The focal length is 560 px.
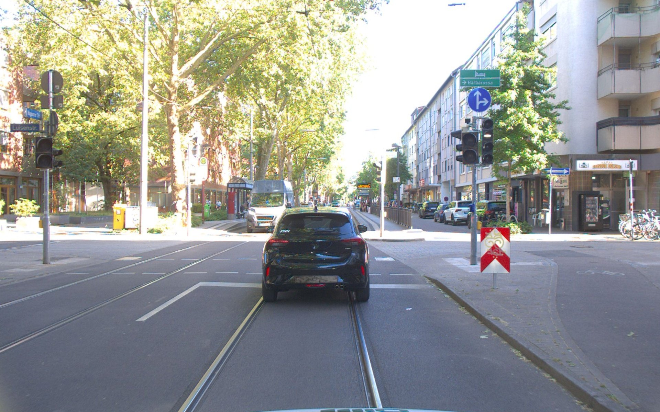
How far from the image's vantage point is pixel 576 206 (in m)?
29.3

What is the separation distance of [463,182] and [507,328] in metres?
51.8

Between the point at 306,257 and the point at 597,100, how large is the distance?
26.7m

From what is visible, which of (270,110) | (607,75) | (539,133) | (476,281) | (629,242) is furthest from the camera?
(270,110)

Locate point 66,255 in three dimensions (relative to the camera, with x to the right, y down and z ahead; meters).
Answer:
(-8.07, 1.52, 16.66)

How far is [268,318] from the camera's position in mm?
7468

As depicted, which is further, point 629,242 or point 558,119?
point 558,119

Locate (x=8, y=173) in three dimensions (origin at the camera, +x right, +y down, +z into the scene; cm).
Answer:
(-2500, -212, 4244)

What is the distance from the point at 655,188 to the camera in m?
28.0

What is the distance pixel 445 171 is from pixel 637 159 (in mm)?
40957

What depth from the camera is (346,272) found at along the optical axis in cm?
808

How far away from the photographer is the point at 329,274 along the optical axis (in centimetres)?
804

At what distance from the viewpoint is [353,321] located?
790cm

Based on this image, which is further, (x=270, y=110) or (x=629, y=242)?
(x=270, y=110)

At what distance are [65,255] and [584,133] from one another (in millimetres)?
25573

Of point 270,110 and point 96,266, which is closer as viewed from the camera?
point 96,266

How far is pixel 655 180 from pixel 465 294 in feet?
78.8

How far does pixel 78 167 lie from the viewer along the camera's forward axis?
3934 cm

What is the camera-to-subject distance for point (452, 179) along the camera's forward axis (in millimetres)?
65345

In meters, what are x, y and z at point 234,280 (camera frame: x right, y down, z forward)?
(-1.99, 1.47, 10.98)

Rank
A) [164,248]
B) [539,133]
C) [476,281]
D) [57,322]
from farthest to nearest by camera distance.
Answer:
[539,133] → [164,248] → [476,281] → [57,322]

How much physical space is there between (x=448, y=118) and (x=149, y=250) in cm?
5404

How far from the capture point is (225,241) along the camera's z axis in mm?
22062
